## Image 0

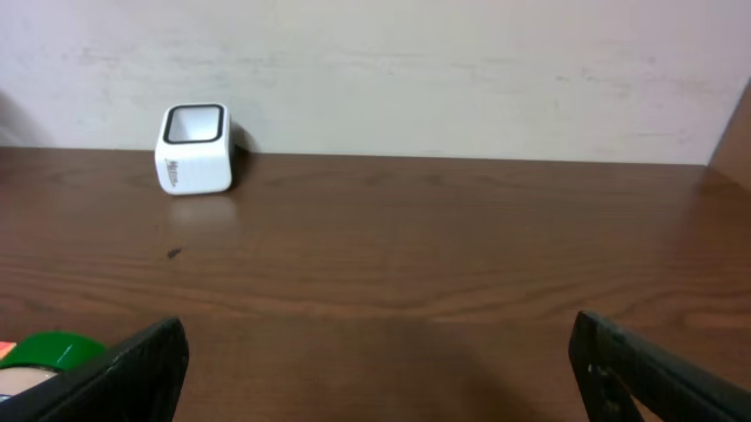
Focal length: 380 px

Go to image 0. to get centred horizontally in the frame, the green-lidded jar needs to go right.
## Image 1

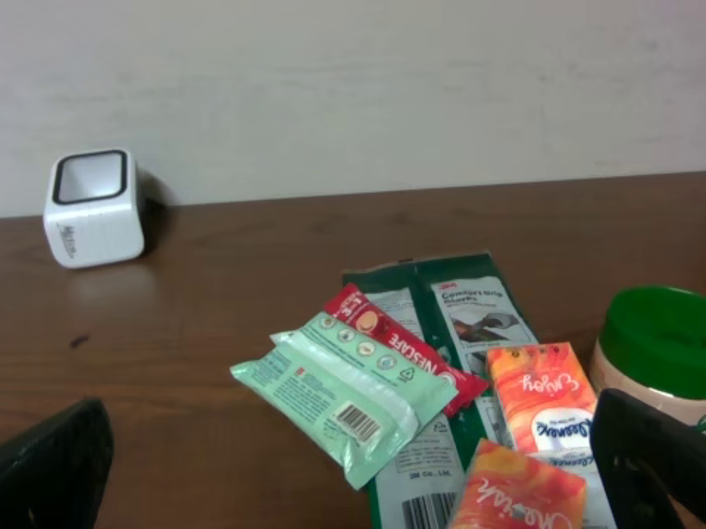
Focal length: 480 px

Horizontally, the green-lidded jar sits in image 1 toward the right.
